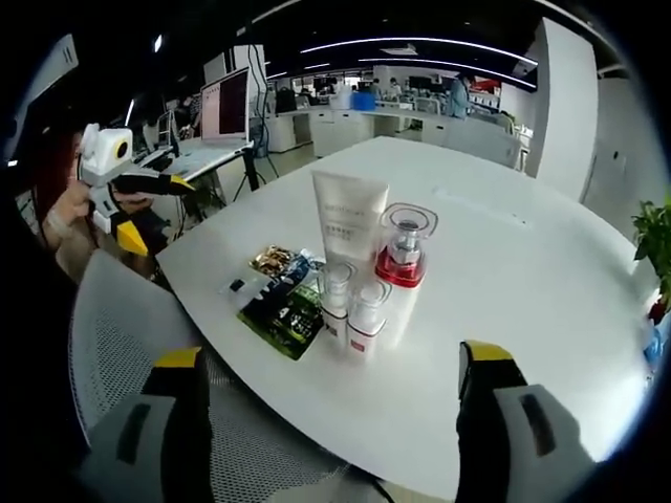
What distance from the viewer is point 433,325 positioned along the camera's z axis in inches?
9.74

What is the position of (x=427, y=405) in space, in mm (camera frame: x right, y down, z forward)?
(97, 160, 172)

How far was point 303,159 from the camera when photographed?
3.03 meters

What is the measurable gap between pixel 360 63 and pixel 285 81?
182.8 cm

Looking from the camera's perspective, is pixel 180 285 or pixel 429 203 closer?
pixel 180 285

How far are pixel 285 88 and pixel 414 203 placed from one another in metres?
3.57

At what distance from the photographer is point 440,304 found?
10.64 inches

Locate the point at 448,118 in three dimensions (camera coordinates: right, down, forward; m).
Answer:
(1.411, -1.624, 2.100)

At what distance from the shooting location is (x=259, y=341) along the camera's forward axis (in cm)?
24.9

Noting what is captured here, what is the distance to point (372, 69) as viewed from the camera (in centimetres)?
377.1

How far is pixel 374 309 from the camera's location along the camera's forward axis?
150 mm

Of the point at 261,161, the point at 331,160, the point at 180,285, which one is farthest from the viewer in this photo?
the point at 261,161

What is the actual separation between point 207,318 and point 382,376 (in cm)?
25.0

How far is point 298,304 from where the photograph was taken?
0.946ft

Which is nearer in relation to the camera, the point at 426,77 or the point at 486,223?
the point at 486,223

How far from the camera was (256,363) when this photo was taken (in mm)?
225

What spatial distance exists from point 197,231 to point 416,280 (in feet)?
1.65

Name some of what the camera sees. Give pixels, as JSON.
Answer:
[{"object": "table", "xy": [546, 262]}]
